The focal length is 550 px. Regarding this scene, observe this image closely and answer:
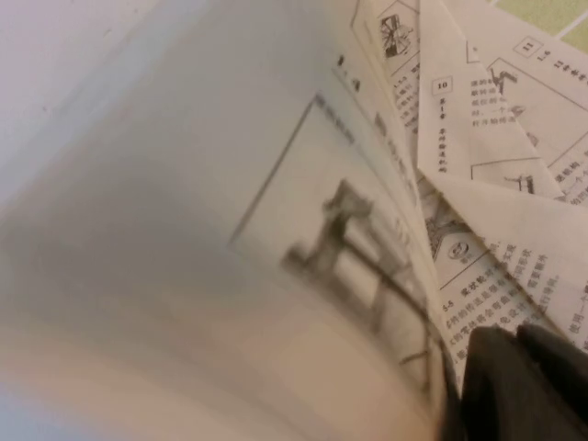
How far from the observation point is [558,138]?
0.782 ft

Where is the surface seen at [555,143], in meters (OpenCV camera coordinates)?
(0.112, -0.036, 0.238)

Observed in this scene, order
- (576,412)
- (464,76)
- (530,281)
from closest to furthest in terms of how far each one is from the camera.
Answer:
(576,412), (530,281), (464,76)

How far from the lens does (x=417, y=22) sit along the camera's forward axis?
0.31m

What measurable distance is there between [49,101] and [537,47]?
26.0 cm

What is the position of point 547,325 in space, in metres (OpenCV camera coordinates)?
(0.092, 0.035, 0.202)

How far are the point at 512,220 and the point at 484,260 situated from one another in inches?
0.77

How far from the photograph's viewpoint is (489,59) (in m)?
0.28

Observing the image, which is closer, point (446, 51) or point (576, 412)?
point (576, 412)

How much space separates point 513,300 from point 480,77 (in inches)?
4.65

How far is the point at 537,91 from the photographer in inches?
10.04

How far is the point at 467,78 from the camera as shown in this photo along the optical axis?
27.5 centimetres

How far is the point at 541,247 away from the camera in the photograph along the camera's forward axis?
0.21 metres

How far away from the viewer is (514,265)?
0.709 ft

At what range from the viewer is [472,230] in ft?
0.76

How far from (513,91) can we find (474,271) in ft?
0.31

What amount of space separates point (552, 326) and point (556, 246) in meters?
0.03

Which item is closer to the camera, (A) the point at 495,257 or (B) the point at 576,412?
(B) the point at 576,412

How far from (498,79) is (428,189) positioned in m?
0.07

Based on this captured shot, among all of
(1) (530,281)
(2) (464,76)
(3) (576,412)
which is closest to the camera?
(3) (576,412)

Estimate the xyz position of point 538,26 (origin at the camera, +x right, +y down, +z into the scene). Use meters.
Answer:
(0.130, -0.106, 0.292)

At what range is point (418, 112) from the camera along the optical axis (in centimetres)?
27.8

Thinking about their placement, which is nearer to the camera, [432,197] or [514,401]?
[514,401]
